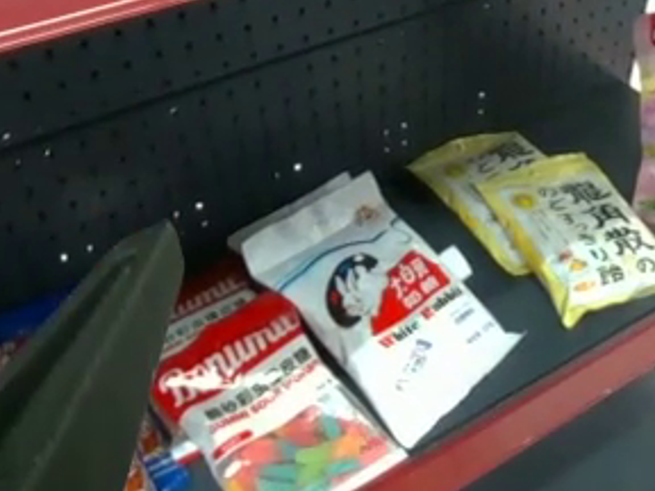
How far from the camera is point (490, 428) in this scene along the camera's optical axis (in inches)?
21.93

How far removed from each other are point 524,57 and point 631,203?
0.190 metres

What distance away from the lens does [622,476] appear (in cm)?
88.0

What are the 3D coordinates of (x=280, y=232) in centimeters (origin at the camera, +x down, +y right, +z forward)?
(-0.9, -3.7, 63.0)

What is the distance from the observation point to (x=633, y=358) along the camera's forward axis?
23.96 inches

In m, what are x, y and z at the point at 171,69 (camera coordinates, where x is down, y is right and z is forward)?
(-0.133, -0.116, 0.600)

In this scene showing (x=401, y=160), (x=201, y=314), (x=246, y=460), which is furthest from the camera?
(x=401, y=160)

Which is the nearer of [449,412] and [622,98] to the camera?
[449,412]

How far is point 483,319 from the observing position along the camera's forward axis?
59.3cm

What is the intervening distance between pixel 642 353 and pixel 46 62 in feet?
1.679

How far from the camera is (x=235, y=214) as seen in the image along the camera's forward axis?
0.703m

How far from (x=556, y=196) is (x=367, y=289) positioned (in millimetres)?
219

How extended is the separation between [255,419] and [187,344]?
0.288ft

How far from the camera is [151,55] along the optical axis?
1.924ft

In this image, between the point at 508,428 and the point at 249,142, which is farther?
the point at 249,142

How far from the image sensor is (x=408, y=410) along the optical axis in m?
0.549

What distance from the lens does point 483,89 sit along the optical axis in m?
0.769

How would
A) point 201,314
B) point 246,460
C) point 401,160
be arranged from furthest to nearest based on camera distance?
point 401,160 → point 201,314 → point 246,460

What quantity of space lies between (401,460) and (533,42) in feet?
1.511

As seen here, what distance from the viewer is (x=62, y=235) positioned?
0.633 m

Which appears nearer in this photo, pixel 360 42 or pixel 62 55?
pixel 62 55

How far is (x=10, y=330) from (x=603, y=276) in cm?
48.1

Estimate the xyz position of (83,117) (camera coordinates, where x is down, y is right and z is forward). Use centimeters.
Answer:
(-9.3, -17.8, 58.8)
